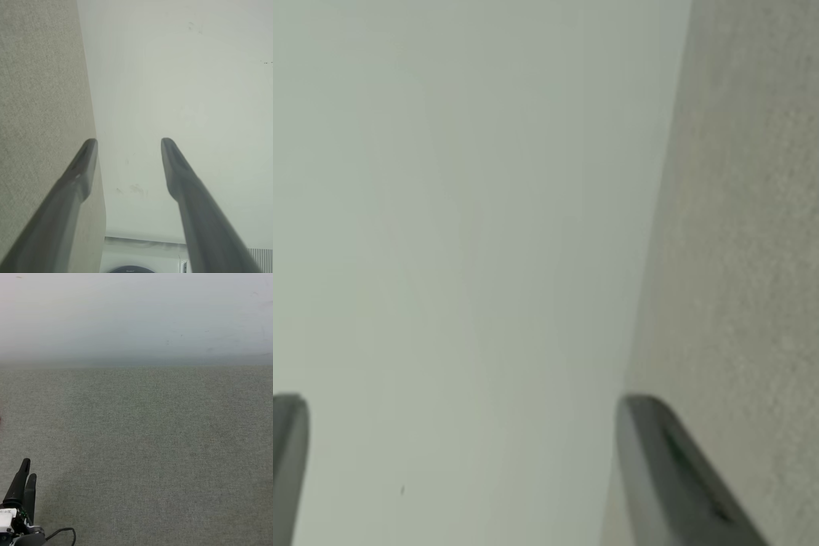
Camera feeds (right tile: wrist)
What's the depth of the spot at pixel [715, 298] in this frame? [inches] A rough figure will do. approx. 13 in
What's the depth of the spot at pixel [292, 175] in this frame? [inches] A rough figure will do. approx. 24 in
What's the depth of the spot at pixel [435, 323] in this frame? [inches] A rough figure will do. approx. 28 in
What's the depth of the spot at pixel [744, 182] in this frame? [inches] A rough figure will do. approx. 12 in
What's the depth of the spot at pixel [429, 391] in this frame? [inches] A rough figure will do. approx. 29 in
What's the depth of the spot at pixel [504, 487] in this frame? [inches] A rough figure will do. approx. 32 in
